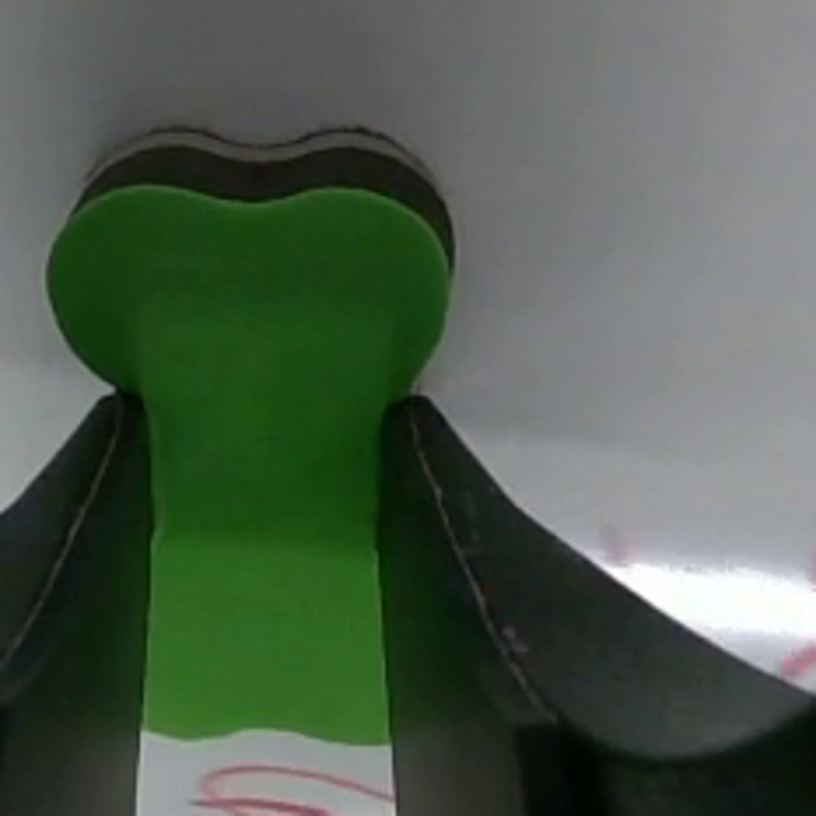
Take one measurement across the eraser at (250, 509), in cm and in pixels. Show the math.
True span ~ 7.1 cm
Endpoints: (250, 145), (250, 730)
Span in pixels = 730 - 145 = 585 px
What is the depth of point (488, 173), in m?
0.150
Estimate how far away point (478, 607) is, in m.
0.088
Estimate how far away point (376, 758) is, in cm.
20.2
